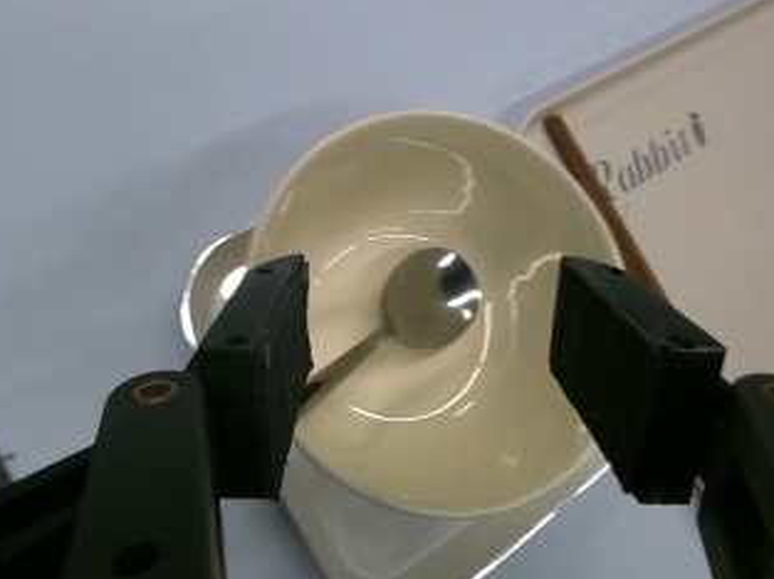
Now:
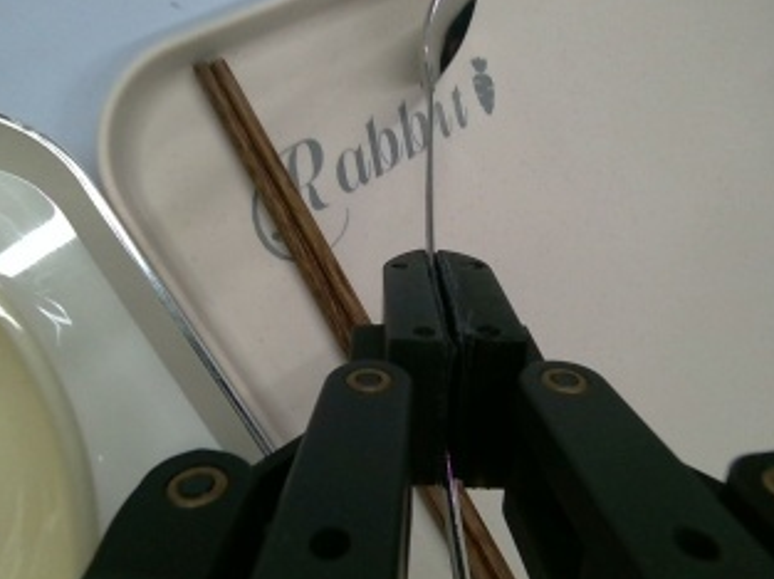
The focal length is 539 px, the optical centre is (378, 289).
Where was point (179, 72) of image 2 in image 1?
[536, 124]
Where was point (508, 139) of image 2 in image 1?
[716, 162]
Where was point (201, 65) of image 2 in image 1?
[548, 119]
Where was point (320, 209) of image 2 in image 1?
[612, 200]
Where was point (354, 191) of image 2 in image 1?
[629, 191]
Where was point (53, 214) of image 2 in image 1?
hidden
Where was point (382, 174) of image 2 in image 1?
[643, 182]
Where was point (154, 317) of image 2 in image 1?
hidden
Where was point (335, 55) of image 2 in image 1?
[612, 113]
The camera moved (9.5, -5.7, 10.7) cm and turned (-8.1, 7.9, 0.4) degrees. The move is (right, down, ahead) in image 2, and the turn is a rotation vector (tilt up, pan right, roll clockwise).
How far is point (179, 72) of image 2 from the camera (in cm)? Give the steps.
Same point in image 1: (536, 124)
Lens distortion: small
With the camera's turn undone = (536, 124) rotated by (8.1, -7.9, -0.4) degrees = (463, 42)
Parallax in x = 463 - 179 = 284 px
Pixels from centre = 463 - 378 = 85 px
Depth = (focal length * move right - pixels from centre * move ahead) / parallax = (539 * 9.5 - 85 * 10.7) / 284 = (5120.5 - 909.5) / 284 = 4211 / 284 = 14.8 cm
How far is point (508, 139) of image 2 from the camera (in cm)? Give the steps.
Same point in image 1: (716, 162)
Lens distortion: small
With the camera's turn undone = (716, 162) rotated by (8.1, -7.9, -0.4) degrees = (631, 89)
Parallax in x = 631 - 508 = 123 px
Pixels from centre = 631 - 378 = 253 px
Depth = (focal length * move right - pixels from centre * move ahead) / parallax = (539 * 9.5 - 253 * 10.7) / 123 = (5120.5 - 2707.1) / 123 = 2413.4 / 123 = 19.6 cm
